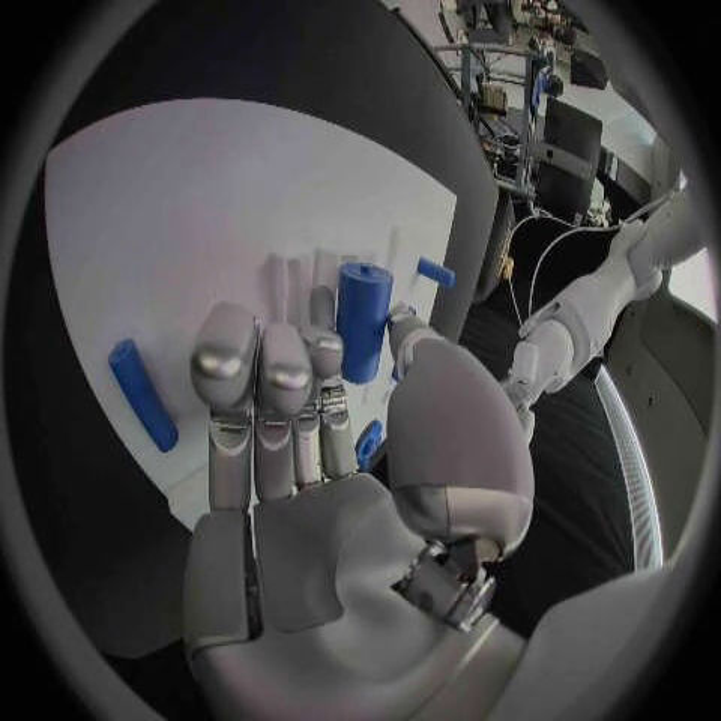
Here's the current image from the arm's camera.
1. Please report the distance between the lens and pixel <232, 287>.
9.1 centimetres.
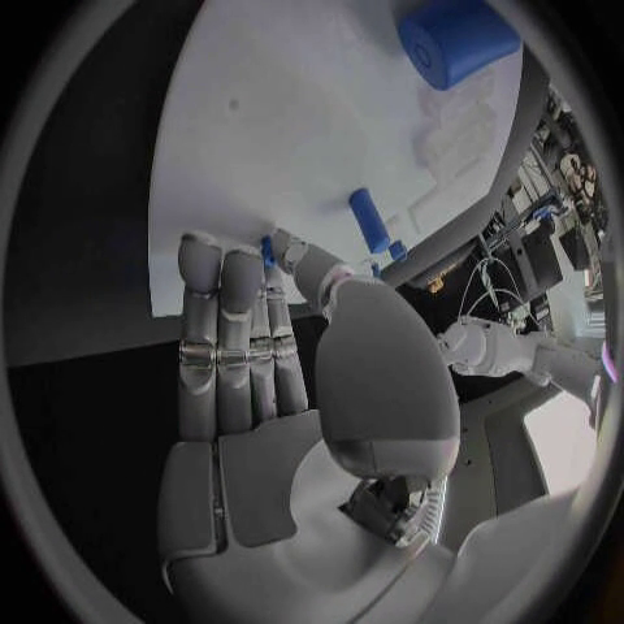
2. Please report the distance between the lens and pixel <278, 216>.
12.2 centimetres.
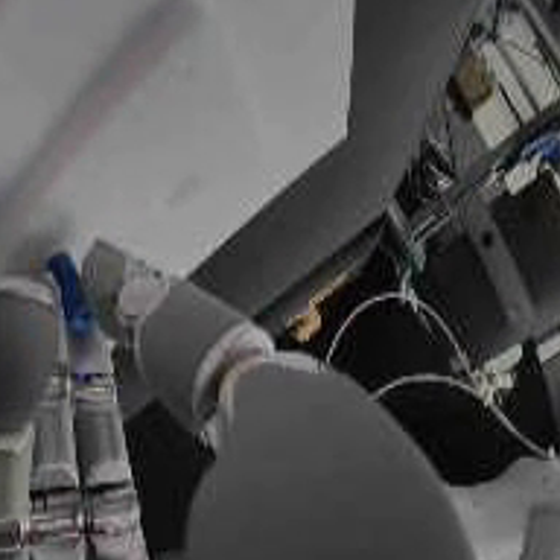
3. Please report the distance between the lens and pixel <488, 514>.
37.3 centimetres.
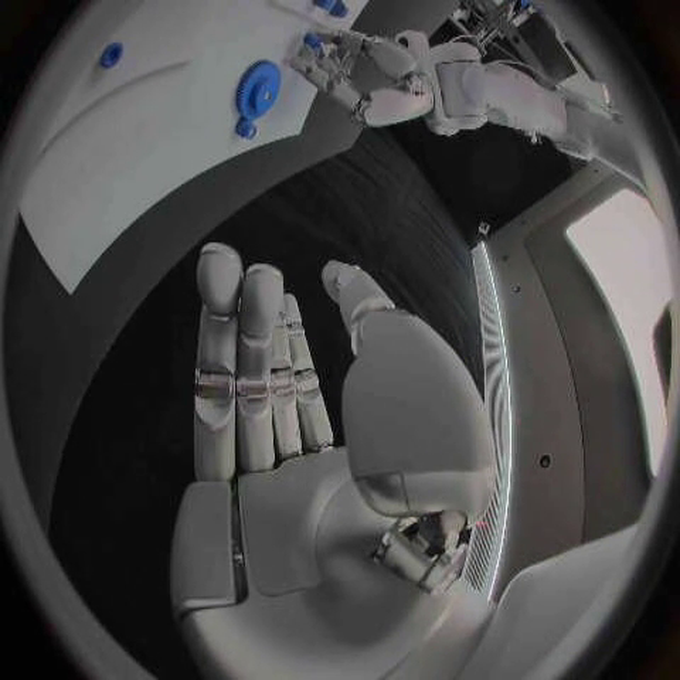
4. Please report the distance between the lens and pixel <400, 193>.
138.3 centimetres.
